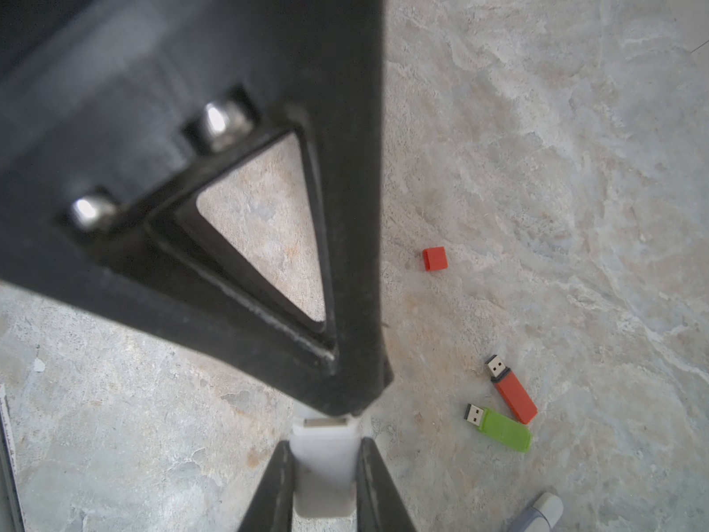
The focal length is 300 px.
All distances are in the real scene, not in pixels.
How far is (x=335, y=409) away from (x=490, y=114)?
0.319 metres

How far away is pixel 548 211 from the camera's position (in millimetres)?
302

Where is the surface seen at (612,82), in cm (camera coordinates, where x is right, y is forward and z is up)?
(26.5, 35.2, 17.7)

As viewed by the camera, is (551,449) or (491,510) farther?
(551,449)

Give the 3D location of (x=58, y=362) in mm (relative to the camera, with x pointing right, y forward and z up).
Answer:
(-194, 173, -59)

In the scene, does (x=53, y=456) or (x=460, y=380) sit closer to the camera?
(x=53, y=456)

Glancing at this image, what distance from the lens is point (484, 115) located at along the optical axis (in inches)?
12.04

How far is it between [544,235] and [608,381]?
0.428 feet

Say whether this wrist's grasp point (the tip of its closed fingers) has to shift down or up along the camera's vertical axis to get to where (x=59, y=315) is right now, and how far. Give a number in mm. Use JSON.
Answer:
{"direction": "up", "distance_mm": 24}

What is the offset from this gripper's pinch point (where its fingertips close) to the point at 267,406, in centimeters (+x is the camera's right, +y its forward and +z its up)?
(-5.3, 11.0, -3.8)

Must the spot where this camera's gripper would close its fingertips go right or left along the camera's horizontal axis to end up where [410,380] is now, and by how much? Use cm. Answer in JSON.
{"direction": "right", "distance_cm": 5.1}

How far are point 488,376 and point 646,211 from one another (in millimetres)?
236

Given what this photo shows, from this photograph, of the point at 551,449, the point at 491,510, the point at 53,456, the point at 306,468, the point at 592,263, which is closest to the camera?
the point at 306,468

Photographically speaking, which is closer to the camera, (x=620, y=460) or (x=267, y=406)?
(x=267, y=406)

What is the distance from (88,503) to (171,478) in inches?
1.95

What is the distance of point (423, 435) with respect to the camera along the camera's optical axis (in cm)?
22.9

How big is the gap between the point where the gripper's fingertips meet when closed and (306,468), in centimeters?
1.2

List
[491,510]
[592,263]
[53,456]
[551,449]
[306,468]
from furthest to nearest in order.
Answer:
[592,263], [551,449], [491,510], [53,456], [306,468]

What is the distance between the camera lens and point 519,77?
1.067 ft

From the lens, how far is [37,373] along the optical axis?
0.169m

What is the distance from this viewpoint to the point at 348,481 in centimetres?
8.4

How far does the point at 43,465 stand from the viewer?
16.1 cm

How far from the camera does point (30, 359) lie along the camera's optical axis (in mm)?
170

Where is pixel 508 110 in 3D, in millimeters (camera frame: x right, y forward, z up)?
(146, 314, 139)

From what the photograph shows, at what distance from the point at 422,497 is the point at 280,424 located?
0.117m

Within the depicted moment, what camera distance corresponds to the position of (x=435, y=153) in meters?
0.283

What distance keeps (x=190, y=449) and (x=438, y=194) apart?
10.49 inches
